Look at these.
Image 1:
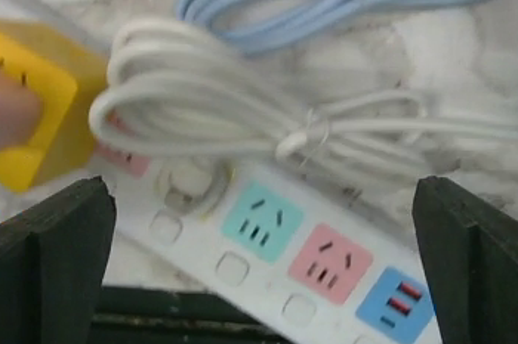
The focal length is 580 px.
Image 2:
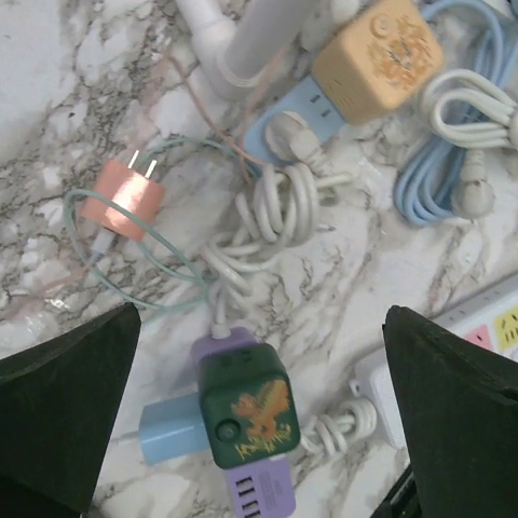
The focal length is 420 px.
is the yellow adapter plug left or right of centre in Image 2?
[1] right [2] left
[1]
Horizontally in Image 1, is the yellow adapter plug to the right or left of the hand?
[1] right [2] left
[2]
